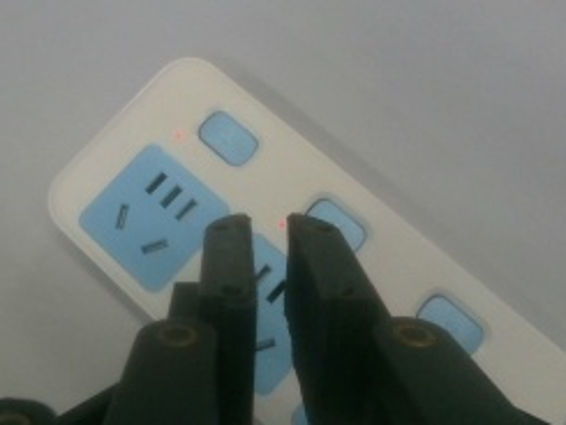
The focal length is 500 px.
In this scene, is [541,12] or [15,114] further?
[541,12]

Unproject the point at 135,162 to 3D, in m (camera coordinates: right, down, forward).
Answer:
(-0.046, -0.015, 0.151)

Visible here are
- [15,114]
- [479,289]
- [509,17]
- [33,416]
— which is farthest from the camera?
[509,17]

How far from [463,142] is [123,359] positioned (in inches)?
5.63

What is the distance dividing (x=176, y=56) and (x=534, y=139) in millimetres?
135

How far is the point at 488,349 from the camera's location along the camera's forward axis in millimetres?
145

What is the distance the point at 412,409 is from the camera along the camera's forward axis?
0.195ft

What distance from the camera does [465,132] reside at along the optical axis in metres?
0.191

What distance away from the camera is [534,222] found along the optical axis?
0.609ft

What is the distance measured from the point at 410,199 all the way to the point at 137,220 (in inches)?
3.78

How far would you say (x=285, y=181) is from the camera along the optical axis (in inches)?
6.01

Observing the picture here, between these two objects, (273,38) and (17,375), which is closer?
(17,375)

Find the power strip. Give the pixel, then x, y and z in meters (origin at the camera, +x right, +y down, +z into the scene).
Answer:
[139, 192], at (-0.044, -0.006, 0.149)

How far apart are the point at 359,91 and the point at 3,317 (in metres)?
0.153

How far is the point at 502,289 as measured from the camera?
18.0cm

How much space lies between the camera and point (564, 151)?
192 millimetres

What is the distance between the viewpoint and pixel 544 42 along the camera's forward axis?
201mm

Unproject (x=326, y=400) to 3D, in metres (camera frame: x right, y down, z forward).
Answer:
(0.006, 0.028, 0.076)
